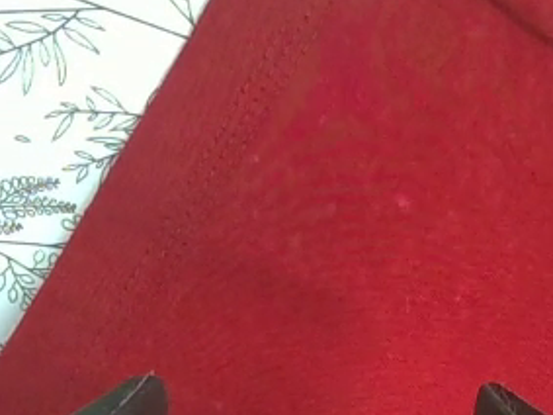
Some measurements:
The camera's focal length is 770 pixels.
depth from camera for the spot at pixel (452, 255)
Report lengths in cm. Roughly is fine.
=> 20 cm
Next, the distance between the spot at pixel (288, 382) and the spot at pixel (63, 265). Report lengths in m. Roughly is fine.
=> 0.06 m
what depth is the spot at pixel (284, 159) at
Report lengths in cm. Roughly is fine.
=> 19 cm
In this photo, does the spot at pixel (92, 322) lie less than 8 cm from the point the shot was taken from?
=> no
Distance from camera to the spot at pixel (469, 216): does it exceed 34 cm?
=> no
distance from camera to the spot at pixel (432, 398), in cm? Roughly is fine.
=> 20 cm
